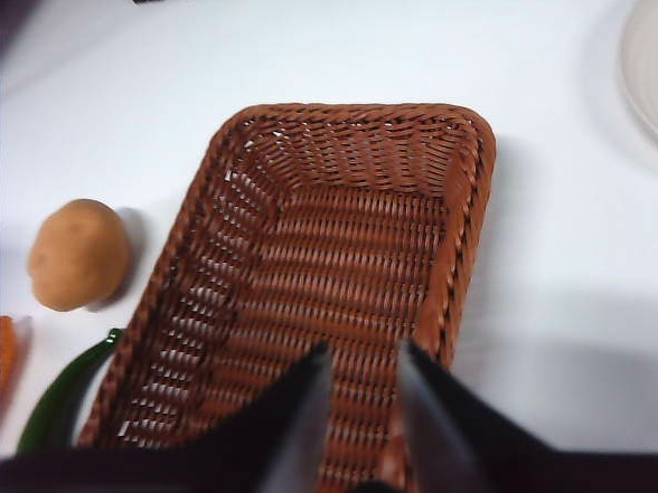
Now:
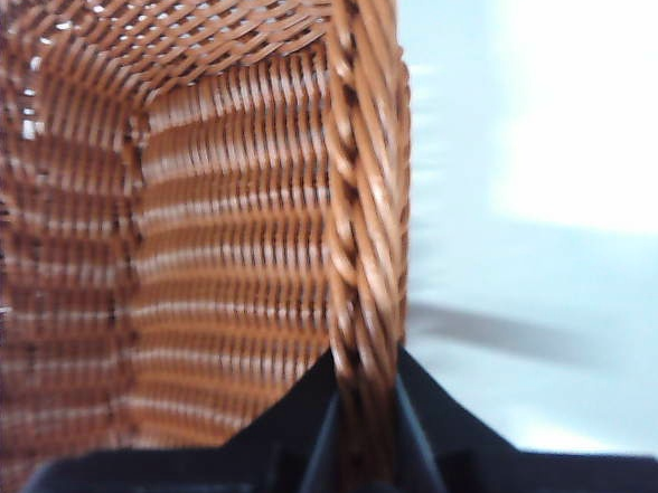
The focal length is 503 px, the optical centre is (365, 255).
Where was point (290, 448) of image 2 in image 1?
on the gripper
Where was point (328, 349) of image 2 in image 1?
moved
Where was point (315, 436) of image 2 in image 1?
on the gripper
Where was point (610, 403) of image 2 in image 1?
[523, 381]
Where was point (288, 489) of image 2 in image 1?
on the gripper
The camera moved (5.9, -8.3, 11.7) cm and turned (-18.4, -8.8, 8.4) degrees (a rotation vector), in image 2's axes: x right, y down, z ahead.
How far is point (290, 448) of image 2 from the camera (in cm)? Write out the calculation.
In image 1: it moves with the camera, so can't triangulate
Depth ≈ 8.1 cm
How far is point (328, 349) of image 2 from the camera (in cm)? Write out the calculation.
In image 1: it moved, so can't triangulate
Depth ≈ 12.1 cm
